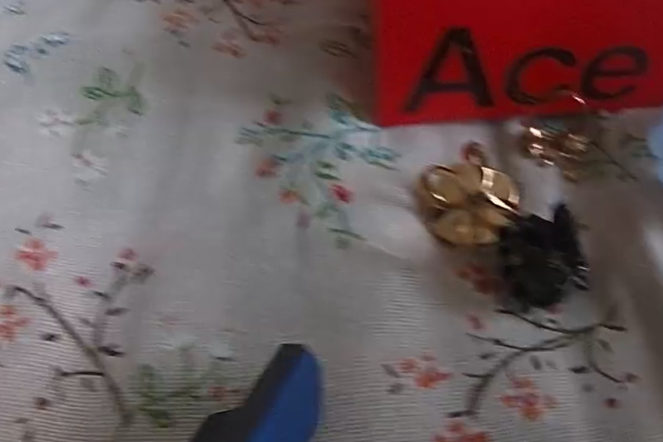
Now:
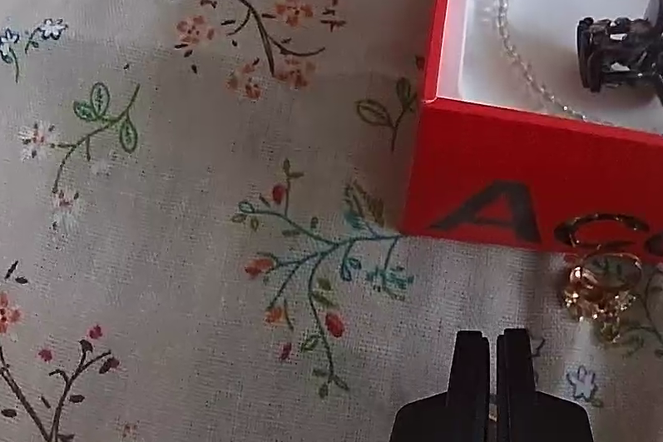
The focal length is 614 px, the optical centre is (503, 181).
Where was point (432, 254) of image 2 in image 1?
[409, 135]
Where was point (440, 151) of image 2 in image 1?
[399, 5]
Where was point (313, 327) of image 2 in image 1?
[323, 198]
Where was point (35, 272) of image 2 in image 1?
[66, 218]
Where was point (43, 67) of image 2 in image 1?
[51, 68]
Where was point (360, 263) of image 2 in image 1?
[353, 146]
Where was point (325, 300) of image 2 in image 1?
[329, 176]
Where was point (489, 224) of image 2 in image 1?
[450, 89]
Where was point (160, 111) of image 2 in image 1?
[160, 80]
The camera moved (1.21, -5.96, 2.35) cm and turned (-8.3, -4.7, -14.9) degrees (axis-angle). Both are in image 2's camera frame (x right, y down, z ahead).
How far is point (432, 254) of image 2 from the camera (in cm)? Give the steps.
In image 1: (409, 135)
Lens distortion: small
Without the rotation = (409, 135) rotated by (8.3, 4.7, 14.9) degrees = (485, 29)
Disparity in y = 29 − 254 = -225 px
Pixels from centre = 29 − 181 = -152 px
Depth = (focal length × move down − pixels from centre × move ahead) ÷ disparity = (614 × (-5.96) − (-152) × 2.35) ÷ (-225) = (-3659.44 − (-357.2)) ÷ (-225) = -3302.24 ÷ (-225) = 14.7 cm
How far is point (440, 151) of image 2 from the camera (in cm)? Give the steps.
In image 1: (399, 5)
Lens distortion: small
Without the rotation = (399, 5) rotated by (8.3, 4.7, 14.9) degrees = (508, -109)
Disparity in y = -109 − 151 = -260 px
Pixels from centre = -109 − 181 = -290 px
Depth = (focal length × move down − pixels from centre × move ahead) ÷ disparity = (614 × (-5.96) − (-290) × 2.35) ÷ (-260) = (-3659.44 − (-681.5)) ÷ (-260) = -2977.94 ÷ (-260) = 11.5 cm
